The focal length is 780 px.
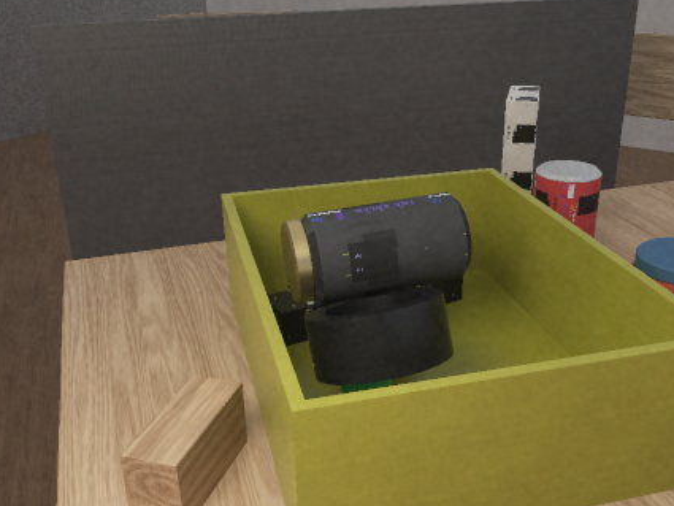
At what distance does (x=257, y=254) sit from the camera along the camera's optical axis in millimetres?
830

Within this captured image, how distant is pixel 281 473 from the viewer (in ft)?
1.79

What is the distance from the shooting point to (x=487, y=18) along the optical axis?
133.2cm

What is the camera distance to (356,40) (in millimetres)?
1281

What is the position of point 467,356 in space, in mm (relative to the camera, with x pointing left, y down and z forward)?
(-122, 96, 722)

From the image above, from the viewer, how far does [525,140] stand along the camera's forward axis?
91.9 cm

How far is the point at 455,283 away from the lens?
0.81 m

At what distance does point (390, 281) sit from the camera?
63.1cm

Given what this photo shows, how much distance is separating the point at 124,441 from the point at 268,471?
125mm

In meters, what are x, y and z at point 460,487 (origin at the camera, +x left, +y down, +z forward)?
(-0.081, 0.152, 0.500)

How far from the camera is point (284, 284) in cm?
85.1

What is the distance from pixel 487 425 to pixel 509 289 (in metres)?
0.37

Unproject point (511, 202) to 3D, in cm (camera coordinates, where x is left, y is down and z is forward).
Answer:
(-18.2, -5.3, 80.5)

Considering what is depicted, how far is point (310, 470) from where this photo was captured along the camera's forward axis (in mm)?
466
